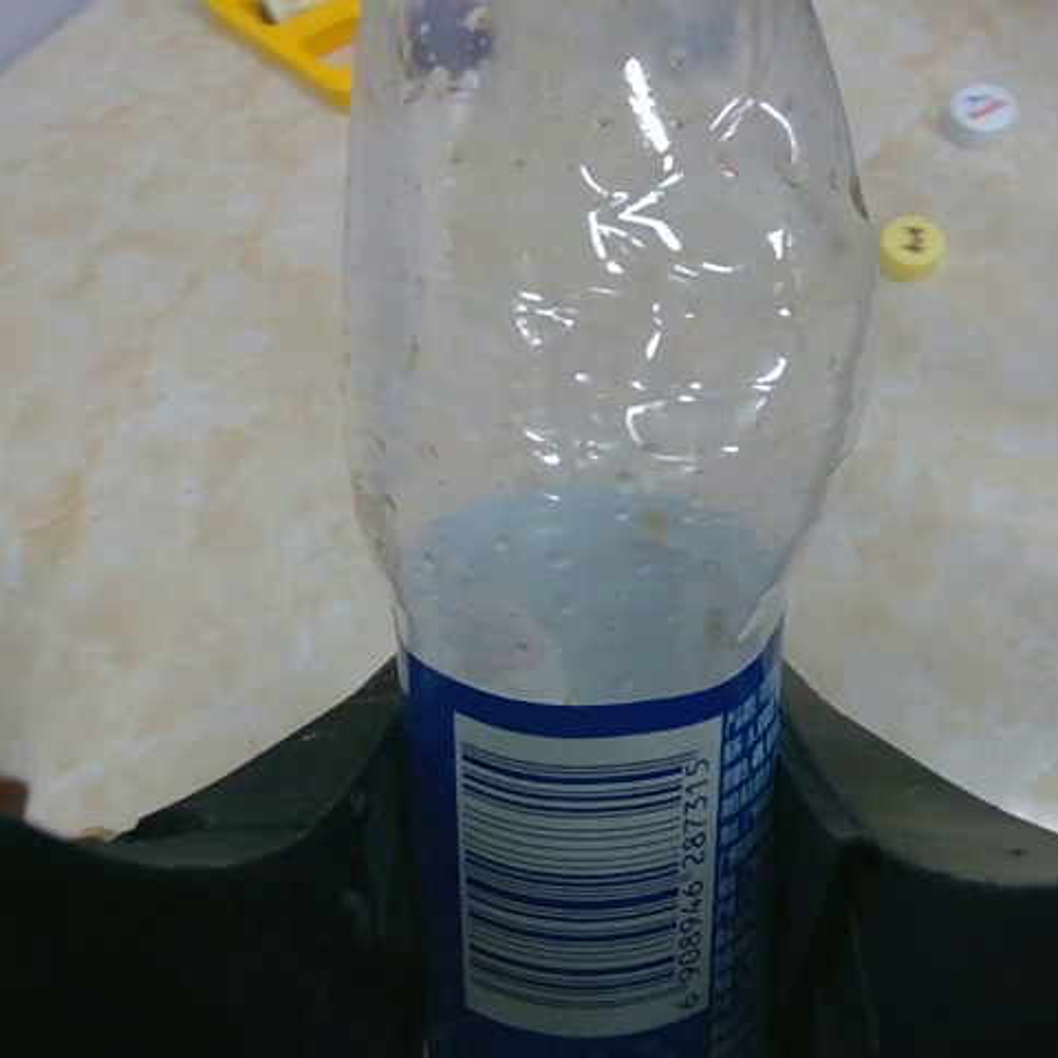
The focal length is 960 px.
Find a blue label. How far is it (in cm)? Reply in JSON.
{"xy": [589, 805], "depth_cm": 8.7}
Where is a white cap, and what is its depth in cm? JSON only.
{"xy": [986, 109], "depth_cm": 46.9}
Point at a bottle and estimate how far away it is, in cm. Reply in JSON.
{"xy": [616, 265], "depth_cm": 7.9}
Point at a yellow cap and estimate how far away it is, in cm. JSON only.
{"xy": [913, 243], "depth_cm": 44.3}
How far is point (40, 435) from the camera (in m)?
0.445
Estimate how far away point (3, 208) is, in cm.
50.4
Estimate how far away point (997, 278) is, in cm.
44.3
